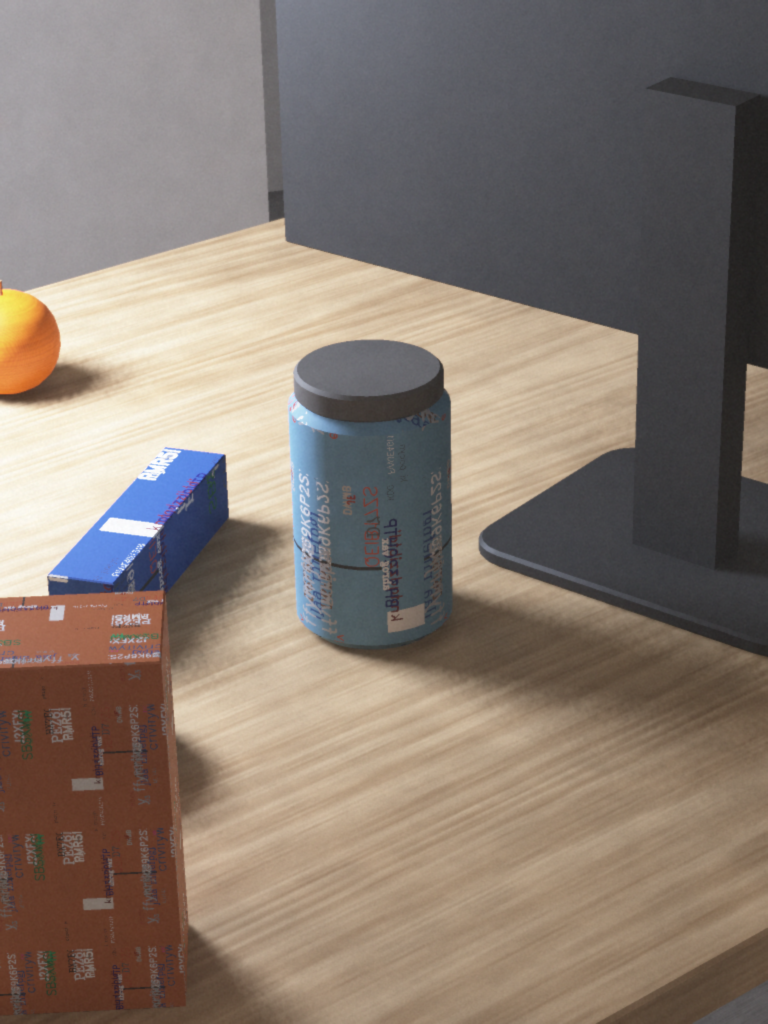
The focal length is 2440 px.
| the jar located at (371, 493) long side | 0.17 meters |
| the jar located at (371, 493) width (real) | 0.08 meters |
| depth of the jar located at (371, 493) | 1.27 meters |
